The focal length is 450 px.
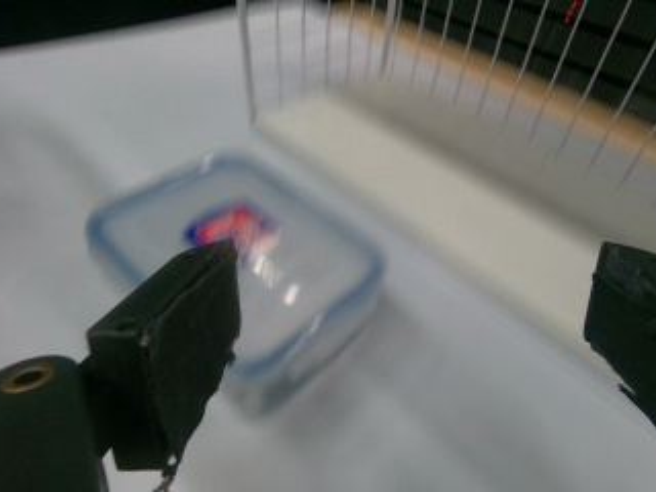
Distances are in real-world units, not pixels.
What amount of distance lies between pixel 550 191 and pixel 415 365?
0.568 ft

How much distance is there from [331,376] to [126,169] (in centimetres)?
21.3

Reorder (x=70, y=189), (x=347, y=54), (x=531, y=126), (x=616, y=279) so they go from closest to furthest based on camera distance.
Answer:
(x=616, y=279) → (x=70, y=189) → (x=531, y=126) → (x=347, y=54)

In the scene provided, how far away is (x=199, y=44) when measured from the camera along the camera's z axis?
0.485 m

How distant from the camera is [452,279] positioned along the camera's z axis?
26.0cm

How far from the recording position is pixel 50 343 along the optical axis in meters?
0.222

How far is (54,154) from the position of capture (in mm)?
331

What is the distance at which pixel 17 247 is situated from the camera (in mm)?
266

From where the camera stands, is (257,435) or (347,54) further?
(347,54)

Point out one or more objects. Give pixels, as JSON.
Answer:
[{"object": "basket", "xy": [550, 93]}, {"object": "container", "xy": [242, 267]}]

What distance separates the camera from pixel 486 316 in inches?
9.52

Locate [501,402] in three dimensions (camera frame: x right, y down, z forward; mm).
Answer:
(83, 75, 205)

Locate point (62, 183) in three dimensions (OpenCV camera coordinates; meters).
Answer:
(-0.174, -0.041, 0.309)

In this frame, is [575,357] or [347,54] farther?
[347,54]

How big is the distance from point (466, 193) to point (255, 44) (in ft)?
1.039

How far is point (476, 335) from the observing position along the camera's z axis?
0.233 meters

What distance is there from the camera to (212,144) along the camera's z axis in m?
0.350

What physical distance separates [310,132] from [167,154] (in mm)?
107
